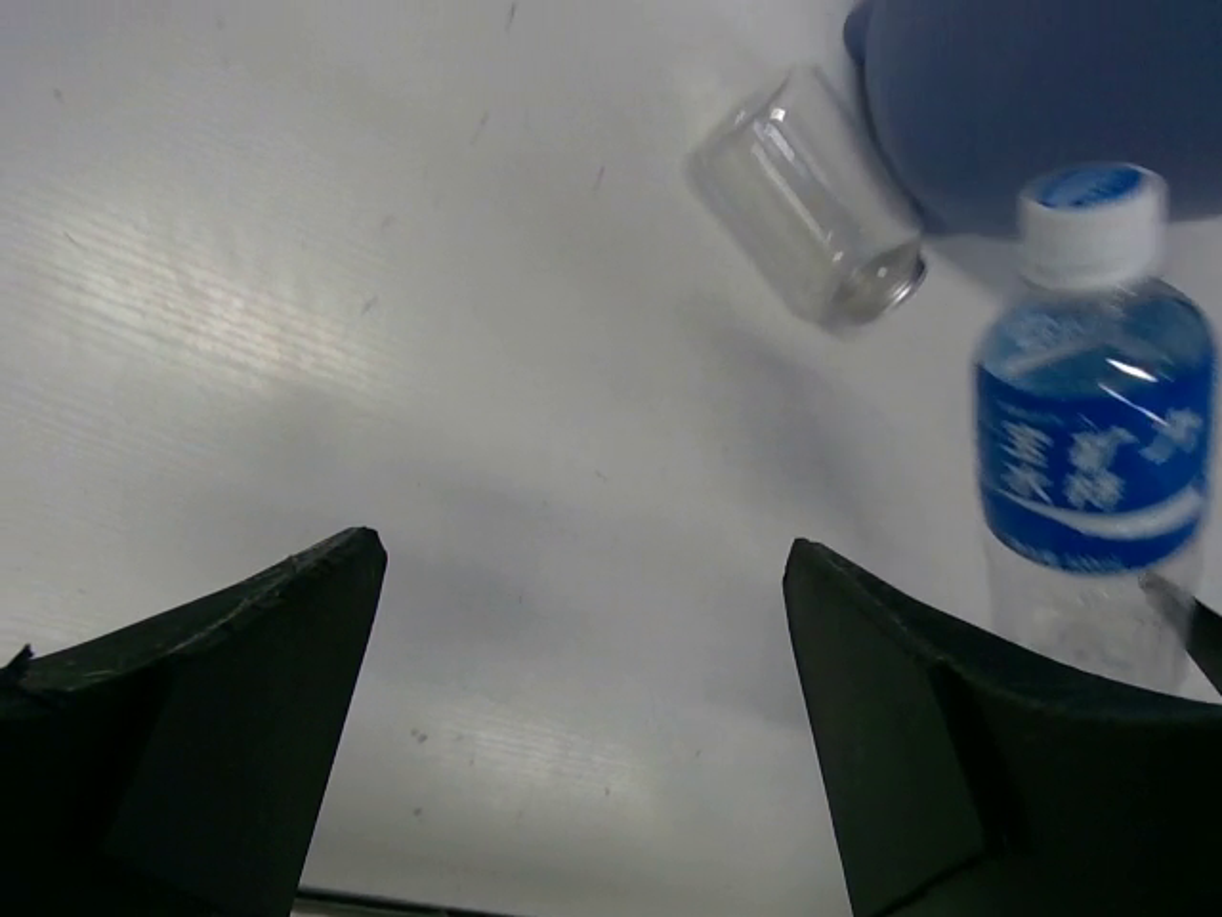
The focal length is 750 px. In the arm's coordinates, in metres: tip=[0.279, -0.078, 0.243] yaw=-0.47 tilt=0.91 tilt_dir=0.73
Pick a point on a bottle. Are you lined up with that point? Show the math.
Bottle: at (1096, 363)
Where the gripper would land if lowered straight down: (400, 474)
Gap right in the image ≈ 0.155 m
Gap up in the image ≈ 0.042 m
Image right, in the arm's axes = (cos(yaw), sin(yaw)) = (cos(-0.47), sin(-0.47)) = (0.892, -0.453)
Image up, in the arm's axes = (-sin(yaw), cos(yaw)) = (0.453, 0.892)
Move = gap right × image right + gap up × image up = 0.155 × (0.892, -0.453) + 0.042 × (0.453, 0.892) = (0.157, -0.033) m
New position = tip + move = (0.279, -0.078) + (0.157, -0.033) = (0.436, -0.111) m
Length of the move = √(0.157² + (-0.033)²) = 0.160 m
Lined up (within 0.02 m)? 0.160 ≥ 0.02, so no
